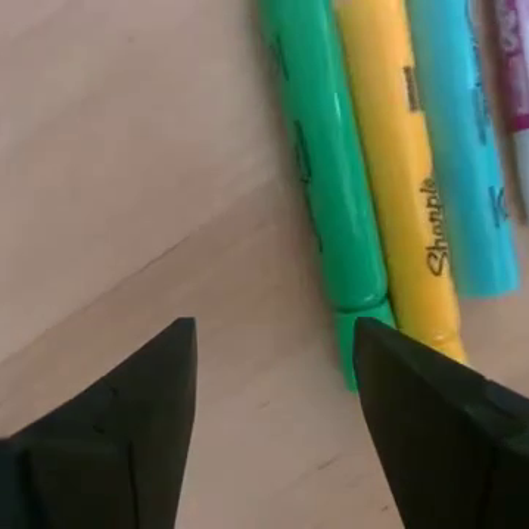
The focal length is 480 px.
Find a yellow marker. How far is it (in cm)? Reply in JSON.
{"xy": [391, 114], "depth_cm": 12.7}
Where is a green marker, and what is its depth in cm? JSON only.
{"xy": [299, 27], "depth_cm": 12.4}
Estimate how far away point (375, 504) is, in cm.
15.6
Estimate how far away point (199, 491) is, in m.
0.148
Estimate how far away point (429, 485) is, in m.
0.073
